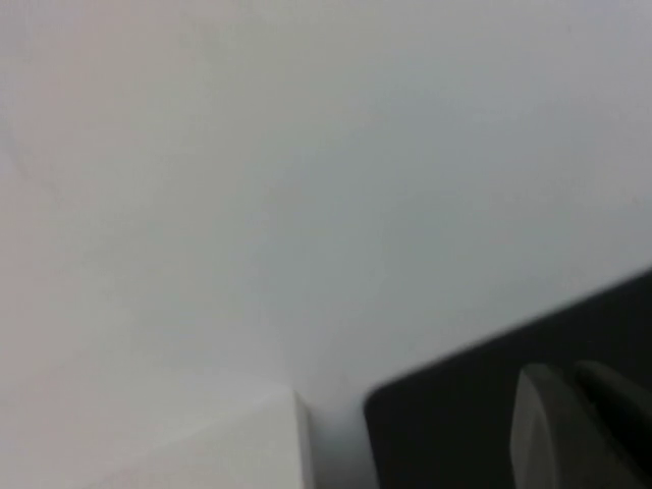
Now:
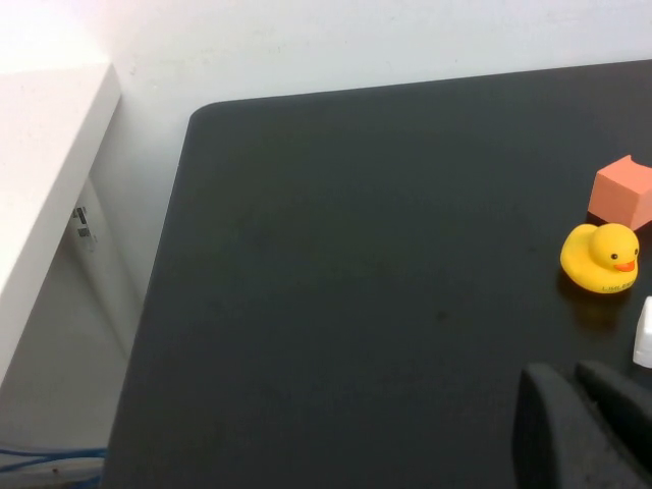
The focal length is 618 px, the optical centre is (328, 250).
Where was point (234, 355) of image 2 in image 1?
out of view
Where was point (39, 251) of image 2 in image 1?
out of view
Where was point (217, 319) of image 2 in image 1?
out of view
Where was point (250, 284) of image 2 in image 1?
out of view
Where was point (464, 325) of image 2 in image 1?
out of view
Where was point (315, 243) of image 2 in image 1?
out of view
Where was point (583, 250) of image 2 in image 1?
out of view
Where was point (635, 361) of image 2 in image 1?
out of view
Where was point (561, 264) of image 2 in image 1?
out of view
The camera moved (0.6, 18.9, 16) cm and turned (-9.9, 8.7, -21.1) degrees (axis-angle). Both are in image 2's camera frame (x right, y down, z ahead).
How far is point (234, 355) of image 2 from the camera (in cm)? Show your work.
In image 1: out of view, so can't triangulate
Depth ≈ 40.2 cm
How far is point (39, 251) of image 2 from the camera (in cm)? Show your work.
In image 1: out of view, so can't triangulate
Depth ≈ 46.5 cm
